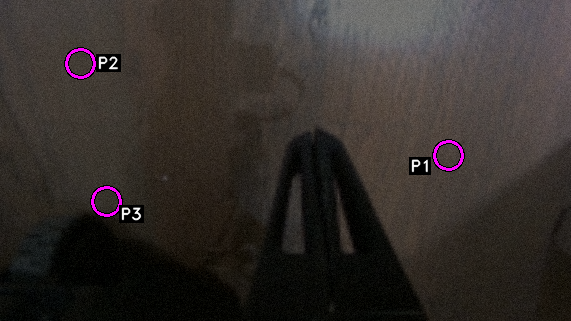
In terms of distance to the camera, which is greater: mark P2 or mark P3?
That would be mark P3.
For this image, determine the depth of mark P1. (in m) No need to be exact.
Depth: 0.48 m.
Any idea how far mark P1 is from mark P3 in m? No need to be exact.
Around 0.50 m.
